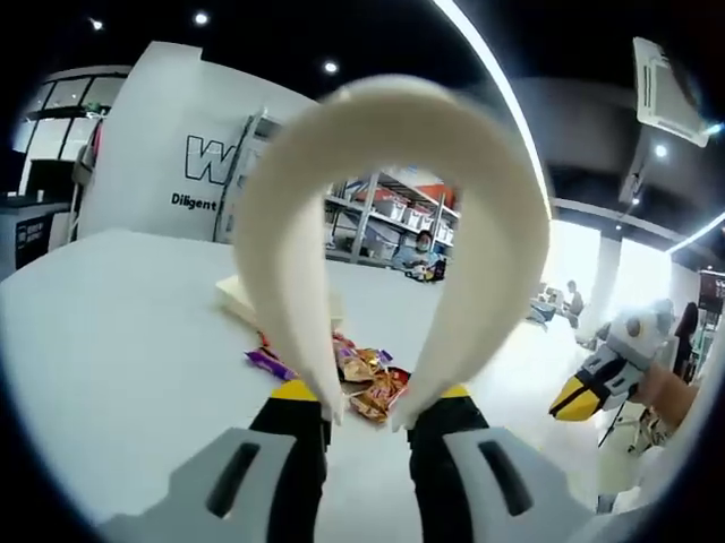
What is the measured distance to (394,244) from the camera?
136.24 inches

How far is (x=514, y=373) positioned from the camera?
0.30 metres

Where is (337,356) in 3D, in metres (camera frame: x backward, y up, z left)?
(-0.235, -0.087, 0.031)

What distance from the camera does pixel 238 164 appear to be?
5.348ft

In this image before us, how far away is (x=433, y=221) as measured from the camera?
145.40 inches

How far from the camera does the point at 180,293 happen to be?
285 mm

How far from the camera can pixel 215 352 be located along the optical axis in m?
0.19

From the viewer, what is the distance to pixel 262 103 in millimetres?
2044

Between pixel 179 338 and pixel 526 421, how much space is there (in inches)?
14.89

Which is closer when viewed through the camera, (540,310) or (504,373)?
(504,373)

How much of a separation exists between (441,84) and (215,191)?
9.189ft

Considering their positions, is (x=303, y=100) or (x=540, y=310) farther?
(x=303, y=100)

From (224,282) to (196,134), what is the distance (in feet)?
8.21

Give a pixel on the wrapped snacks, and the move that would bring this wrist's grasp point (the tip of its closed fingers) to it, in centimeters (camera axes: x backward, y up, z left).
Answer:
(360,379), offset (-8.5, -5.0, 0.3)

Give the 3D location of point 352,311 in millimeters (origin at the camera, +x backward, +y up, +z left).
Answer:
(-464, -77, 28)

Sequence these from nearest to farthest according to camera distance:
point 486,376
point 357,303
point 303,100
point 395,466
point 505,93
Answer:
1. point 395,466
2. point 486,376
3. point 357,303
4. point 505,93
5. point 303,100

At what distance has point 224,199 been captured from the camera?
2.14 metres

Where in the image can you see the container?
[240,296]

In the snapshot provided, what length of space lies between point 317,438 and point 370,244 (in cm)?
303.5
